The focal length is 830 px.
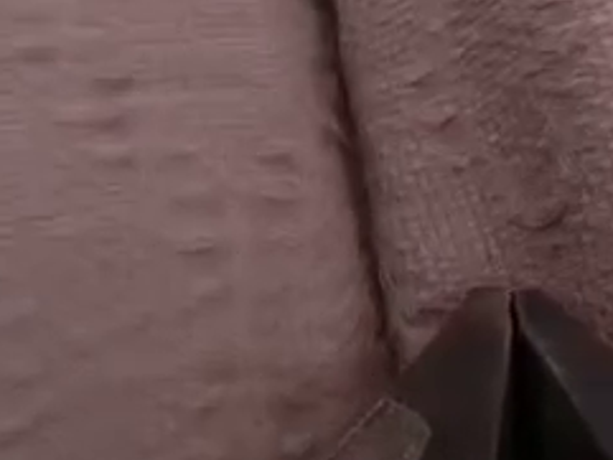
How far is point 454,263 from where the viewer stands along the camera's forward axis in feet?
0.361

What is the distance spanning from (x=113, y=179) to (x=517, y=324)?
0.196 ft

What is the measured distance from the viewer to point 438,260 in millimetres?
111

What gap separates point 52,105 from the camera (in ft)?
0.399

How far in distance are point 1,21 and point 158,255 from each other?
4.2 cm

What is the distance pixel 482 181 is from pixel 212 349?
0.141 feet

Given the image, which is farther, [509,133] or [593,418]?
[509,133]

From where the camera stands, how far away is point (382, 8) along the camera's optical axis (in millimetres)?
124

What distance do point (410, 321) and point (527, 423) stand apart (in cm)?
3.0

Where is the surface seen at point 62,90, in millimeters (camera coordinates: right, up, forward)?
(-34, 20, 123)

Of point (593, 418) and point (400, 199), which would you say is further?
point (400, 199)

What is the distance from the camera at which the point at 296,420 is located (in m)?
0.113

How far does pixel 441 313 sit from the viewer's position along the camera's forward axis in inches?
4.31

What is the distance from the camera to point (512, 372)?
0.083 metres

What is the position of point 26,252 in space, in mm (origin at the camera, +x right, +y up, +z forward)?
(-36, -3, 113)

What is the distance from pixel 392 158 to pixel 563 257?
3.0 cm

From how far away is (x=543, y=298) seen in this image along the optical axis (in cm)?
10.1

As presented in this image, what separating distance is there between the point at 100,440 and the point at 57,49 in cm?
5.6

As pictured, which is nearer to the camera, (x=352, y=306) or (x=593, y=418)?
(x=593, y=418)

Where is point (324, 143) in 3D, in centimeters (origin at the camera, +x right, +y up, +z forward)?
(0.3, 1.3, 12.8)

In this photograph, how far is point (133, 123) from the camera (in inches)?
4.84
